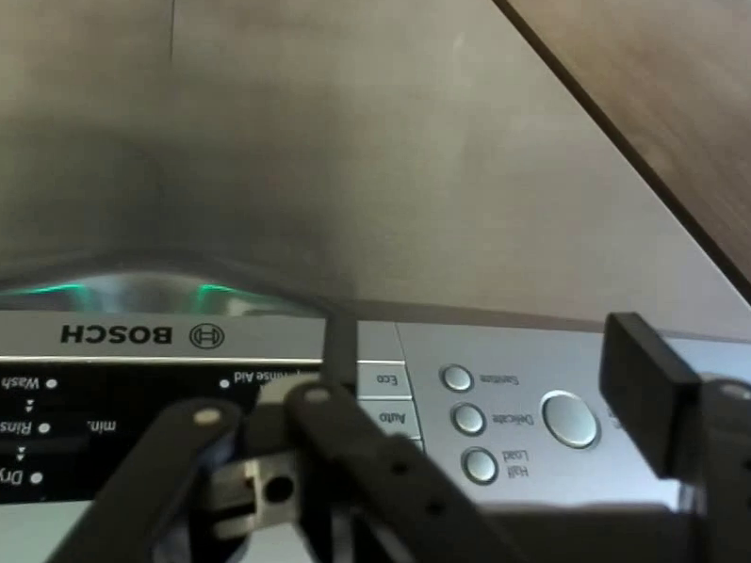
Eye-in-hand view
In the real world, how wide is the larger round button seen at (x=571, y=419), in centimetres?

Close to 2.3 centimetres.

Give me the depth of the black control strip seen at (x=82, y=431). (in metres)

The depth is 0.204 metres.

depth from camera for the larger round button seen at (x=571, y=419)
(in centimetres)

That's 25.0 centimetres.

